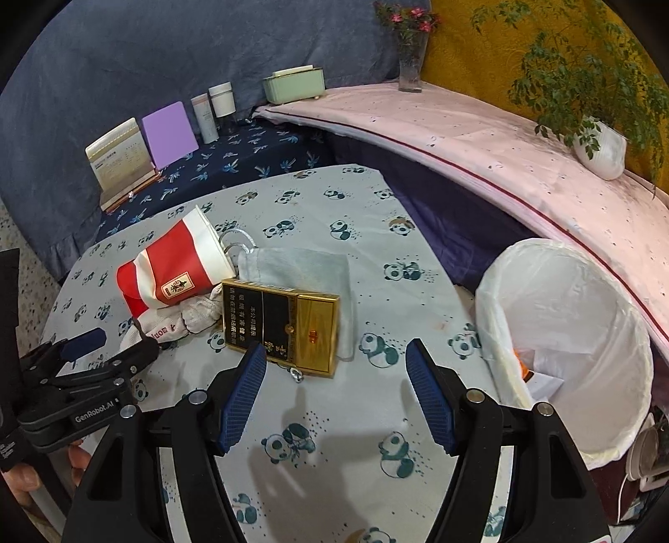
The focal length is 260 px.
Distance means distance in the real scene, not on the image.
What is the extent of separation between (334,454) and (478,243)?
0.552 m

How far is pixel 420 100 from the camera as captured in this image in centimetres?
64.9

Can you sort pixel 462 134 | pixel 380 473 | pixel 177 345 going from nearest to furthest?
1. pixel 380 473
2. pixel 177 345
3. pixel 462 134

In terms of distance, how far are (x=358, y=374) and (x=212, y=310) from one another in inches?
5.20

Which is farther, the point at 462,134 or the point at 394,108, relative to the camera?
the point at 394,108

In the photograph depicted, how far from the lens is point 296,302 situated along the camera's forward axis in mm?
169

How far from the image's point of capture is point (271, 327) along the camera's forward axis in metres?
0.178

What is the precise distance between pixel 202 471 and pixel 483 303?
209mm

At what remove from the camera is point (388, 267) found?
9.55 inches

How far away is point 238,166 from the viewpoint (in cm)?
57.1

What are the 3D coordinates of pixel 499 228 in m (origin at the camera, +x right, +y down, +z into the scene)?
(0.317, -0.103, 0.425)

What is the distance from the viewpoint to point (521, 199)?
0.262 metres

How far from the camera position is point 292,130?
0.691m

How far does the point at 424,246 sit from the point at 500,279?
0.304ft

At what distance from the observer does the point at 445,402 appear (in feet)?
0.240

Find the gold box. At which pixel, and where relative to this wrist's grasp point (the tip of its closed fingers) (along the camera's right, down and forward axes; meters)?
[288,326], offset (-0.034, -0.006, 0.044)

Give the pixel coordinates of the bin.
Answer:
(564, 334)

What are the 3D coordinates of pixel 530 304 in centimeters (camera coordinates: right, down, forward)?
(27.2, 3.3, 28.7)
